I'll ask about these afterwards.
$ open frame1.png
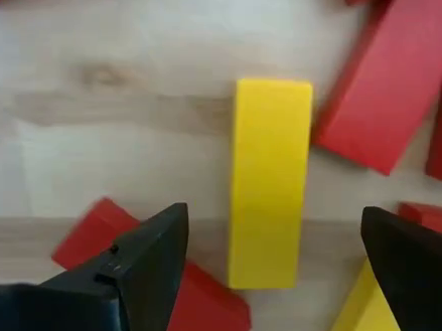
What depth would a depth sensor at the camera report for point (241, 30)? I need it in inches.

4.5 inches

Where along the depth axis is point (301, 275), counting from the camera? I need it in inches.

5.5 inches

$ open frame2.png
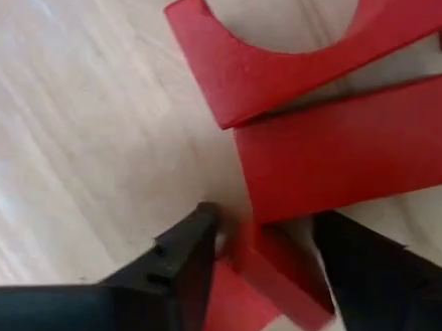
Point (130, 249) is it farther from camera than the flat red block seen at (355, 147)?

yes

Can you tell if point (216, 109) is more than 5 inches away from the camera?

no

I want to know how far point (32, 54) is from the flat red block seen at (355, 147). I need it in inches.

3.5 inches

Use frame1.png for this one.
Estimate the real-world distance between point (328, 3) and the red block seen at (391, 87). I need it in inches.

1.5 inches

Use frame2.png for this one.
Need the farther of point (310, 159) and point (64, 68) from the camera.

point (64, 68)

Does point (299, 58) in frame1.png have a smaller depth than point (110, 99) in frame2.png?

no

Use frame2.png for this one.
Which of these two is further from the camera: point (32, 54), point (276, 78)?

point (32, 54)

